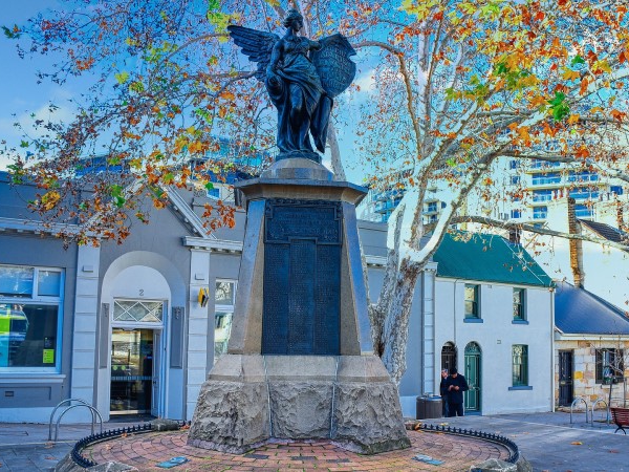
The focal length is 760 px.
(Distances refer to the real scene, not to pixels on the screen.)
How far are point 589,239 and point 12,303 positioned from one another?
12903mm

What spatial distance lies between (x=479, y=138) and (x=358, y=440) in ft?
27.9

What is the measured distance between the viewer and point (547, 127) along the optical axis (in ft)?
41.5

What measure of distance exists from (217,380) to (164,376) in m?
12.1

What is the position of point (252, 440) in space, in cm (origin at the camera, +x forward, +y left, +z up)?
(790, 64, -211)

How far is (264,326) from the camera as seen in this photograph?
28.2 ft

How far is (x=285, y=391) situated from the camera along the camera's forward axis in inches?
324

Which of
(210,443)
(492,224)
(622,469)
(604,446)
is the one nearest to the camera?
(210,443)

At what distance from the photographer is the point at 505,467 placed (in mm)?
7194

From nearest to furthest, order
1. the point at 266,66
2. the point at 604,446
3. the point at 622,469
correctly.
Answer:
the point at 266,66 → the point at 622,469 → the point at 604,446

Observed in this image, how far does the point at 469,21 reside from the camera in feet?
45.6

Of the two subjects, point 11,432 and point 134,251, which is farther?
point 134,251

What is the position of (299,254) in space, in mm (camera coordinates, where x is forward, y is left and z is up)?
(8787, 174, -212)

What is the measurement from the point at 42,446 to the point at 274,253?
20.2 ft

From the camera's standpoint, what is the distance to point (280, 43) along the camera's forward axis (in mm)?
9133

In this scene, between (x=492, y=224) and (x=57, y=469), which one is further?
(x=492, y=224)

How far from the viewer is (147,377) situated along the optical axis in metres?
20.1

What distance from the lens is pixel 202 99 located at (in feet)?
50.8

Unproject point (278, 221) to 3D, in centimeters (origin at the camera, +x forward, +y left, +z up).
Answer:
(884, 42, 16)

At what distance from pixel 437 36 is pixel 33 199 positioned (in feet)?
31.8

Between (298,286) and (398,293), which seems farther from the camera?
(398,293)

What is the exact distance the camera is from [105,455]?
810 centimetres

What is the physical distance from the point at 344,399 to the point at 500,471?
1.83 meters
